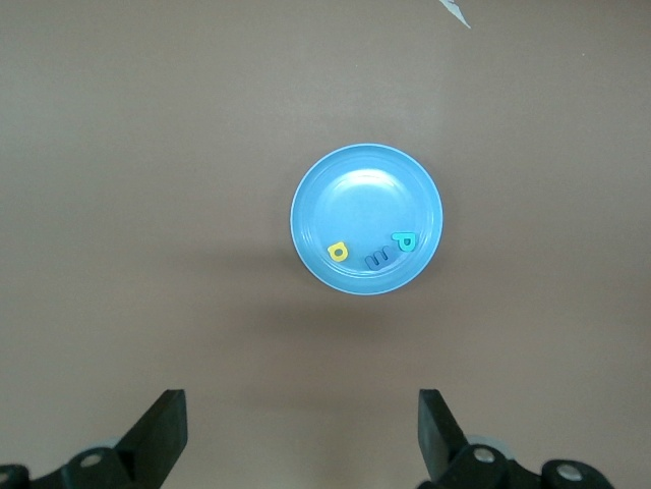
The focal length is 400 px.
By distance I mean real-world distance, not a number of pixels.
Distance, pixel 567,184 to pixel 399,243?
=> approximately 236 millimeters
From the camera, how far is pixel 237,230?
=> approximately 542 millimeters
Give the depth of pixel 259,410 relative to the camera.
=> approximately 591 millimeters
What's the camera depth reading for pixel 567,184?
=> approximately 521 millimeters
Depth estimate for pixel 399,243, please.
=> approximately 531 millimeters
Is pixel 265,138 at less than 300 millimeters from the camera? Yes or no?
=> no
